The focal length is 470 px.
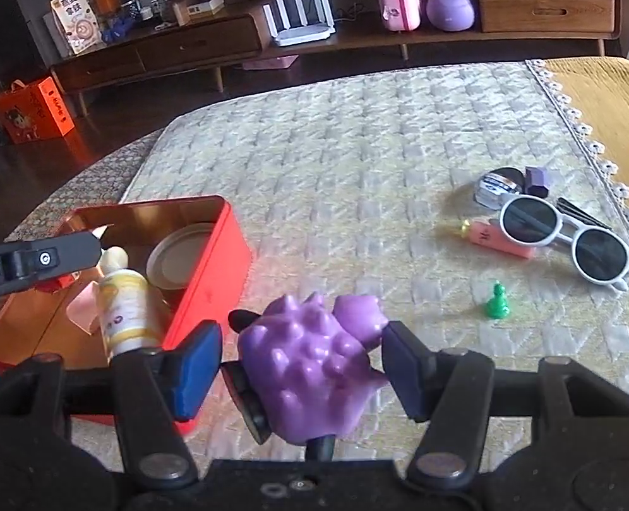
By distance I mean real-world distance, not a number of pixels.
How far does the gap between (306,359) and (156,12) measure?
87.20 inches

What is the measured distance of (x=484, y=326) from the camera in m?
0.303

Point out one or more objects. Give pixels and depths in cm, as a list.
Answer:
- purple spiky toy [307,373]: 12.3 cm

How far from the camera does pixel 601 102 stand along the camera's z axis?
45.9 cm

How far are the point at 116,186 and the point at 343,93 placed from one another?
1.056 ft

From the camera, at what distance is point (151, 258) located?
1.254 feet

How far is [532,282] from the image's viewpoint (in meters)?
0.317

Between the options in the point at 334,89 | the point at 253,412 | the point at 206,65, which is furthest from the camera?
the point at 206,65

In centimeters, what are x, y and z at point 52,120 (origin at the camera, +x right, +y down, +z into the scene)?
(-131.0, -65.3, 202.5)

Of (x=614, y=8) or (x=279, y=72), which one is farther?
(x=279, y=72)

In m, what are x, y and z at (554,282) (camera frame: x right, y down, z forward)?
(0.174, 0.022, 0.311)

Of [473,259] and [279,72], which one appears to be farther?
[279,72]

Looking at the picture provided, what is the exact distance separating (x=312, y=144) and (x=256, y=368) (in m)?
0.419

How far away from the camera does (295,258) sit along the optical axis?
394 millimetres

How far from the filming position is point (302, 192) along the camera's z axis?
45.8 cm

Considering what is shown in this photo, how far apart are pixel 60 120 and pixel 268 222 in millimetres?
2128

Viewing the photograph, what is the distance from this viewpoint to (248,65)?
197.4 centimetres

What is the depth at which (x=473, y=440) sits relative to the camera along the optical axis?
0.064 m
